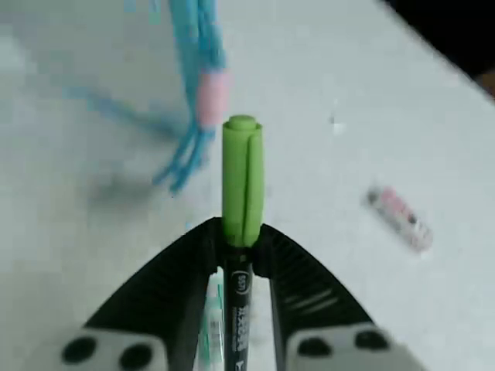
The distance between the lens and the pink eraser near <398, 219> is 12.3 in.
